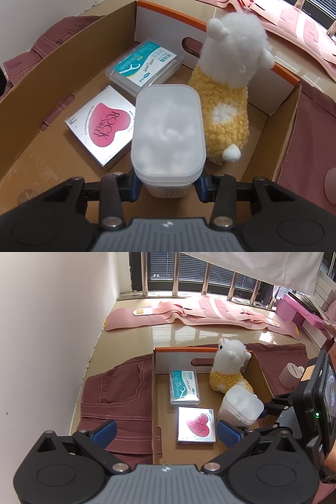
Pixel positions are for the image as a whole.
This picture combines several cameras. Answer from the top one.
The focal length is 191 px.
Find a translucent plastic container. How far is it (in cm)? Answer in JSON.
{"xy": [168, 131], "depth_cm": 10.2}
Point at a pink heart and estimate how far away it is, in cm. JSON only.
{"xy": [102, 126], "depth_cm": 18.0}
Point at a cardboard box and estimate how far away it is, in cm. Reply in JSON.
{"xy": [16, 100], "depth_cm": 14.0}
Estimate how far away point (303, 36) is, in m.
0.343
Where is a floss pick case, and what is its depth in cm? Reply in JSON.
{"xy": [144, 67], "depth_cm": 20.9}
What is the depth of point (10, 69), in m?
0.209
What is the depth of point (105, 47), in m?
0.218
